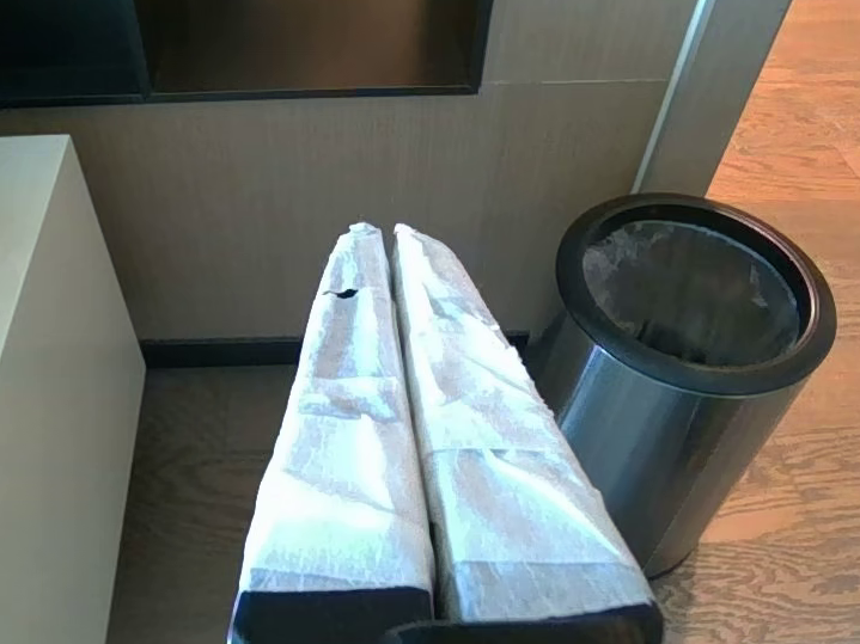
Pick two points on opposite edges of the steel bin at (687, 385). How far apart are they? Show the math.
Actual size ≈ 19.3 cm
Edge pixels: (559, 298), (766, 440)
Size in the image = √((766 - 559)² + (440 - 298)²) = 251 px
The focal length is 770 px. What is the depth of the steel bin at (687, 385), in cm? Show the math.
Depth = focal length × actual size / size in the image = 770 × 19.3 / 251 = 59.2 cm
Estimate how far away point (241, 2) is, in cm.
75.7
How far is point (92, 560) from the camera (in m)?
0.599
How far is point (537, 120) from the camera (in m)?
0.693
